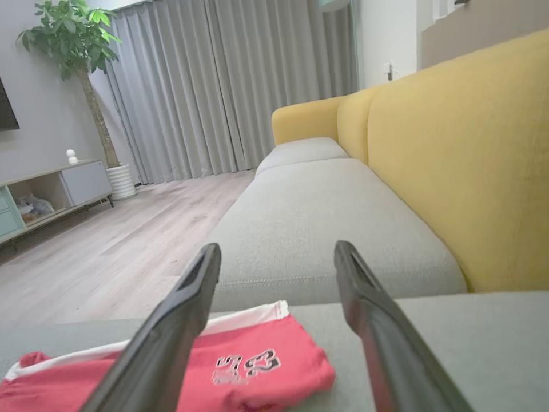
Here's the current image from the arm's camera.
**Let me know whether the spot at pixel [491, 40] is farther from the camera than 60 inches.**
No.

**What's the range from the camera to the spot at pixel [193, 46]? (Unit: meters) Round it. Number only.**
3.31

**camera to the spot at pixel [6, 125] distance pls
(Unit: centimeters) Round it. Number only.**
217

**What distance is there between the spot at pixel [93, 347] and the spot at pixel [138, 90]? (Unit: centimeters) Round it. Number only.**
383

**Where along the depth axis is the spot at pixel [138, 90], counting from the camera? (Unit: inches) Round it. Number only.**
139

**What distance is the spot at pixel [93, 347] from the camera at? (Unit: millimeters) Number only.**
332

